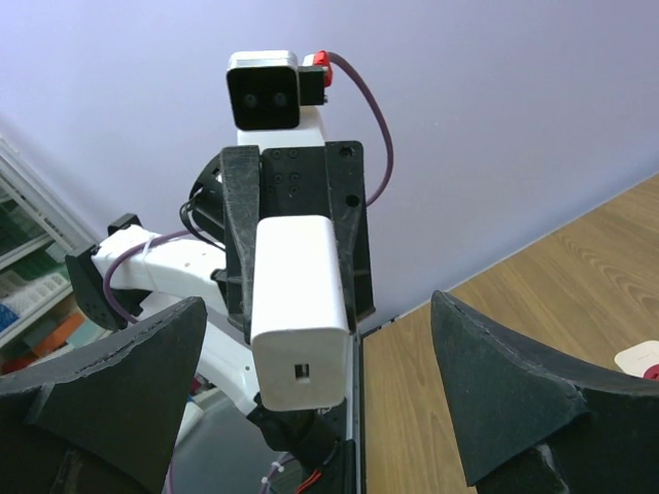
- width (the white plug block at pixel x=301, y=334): 0.03 m.
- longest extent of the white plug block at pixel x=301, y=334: 0.08 m.
